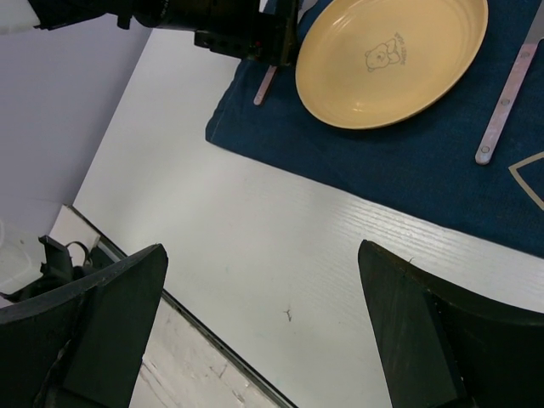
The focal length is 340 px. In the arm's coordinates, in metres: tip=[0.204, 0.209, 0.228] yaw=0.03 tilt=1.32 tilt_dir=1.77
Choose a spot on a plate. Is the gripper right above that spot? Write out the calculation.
Plate: at (378, 59)
Going straight down, the gripper lands at: (393, 297)
Offset right in the image ≈ 0.027 m, ignoring height (the point only appears left of the landing spot because of the viewpoint)
Offset up in the image ≈ 0.253 m
Image right, in the arm's axes = (cos(yaw), sin(yaw)) = (cos(0.03), sin(0.03)) = (1.000, 0.030)
Image up, in the arm's axes = (-sin(yaw), cos(yaw)) = (-0.030, 1.000)
Move = offset right × image right + offset up × image up = 0.027 × (1.000, 0.030) + 0.253 × (-0.030, 1.000) = (0.019, 0.254) m
Goal = tip + move = (0.204, 0.209) + (0.019, 0.254) = (0.223, 0.463) m
Length of the move = √(0.019² + 0.254²) = 0.255 m
Lined up (within 0.02 m)? 0.255 ≥ 0.02, so no
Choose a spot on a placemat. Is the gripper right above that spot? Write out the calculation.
Placemat: at (412, 166)
Going straight down, the gripper lands at: (393, 297)
Offset right in the image ≈ 0.038 m
Offset up in the image ≈ 0.120 m
Image right, in the arm's axes = (cos(yaw), sin(yaw)) = (cos(0.03), sin(0.03)) = (1.000, 0.030)
Image up, in the arm's axes = (-sin(yaw), cos(yaw)) = (-0.030, 1.000)
Move = offset right × image right + offset up × image up = 0.038 × (1.000, 0.030) + 0.120 × (-0.030, 1.000) = (0.034, 0.121) m
Goal = tip + move = (0.204, 0.209) + (0.034, 0.121) = (0.238, 0.330) m
Length of the move = √(0.034² + 0.121²) = 0.126 m
Lined up (within 0.02 m)? 0.126 ≥ 0.02, so no
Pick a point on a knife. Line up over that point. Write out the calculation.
Knife: at (529, 47)
Going straight down, the gripper lands at: (393, 297)
Offset right in the image ≈ 0.152 m
Offset up in the image ≈ 0.199 m
Image right, in the arm's axes = (cos(yaw), sin(yaw)) = (cos(0.03), sin(0.03)) = (1.000, 0.030)
Image up, in the arm's axes = (-sin(yaw), cos(yaw)) = (-0.030, 1.000)
Move = offset right × image right + offset up × image up = 0.152 × (1.000, 0.030) + 0.199 × (-0.030, 1.000) = (0.146, 0.204) m
Goal = tip + move = (0.204, 0.209) + (0.146, 0.204) = (0.350, 0.413) m
Length of the move = √(0.146² + 0.204²) = 0.251 m
Lined up before the move (within 0.02 m)? 0.251 ≥ 0.02, so no
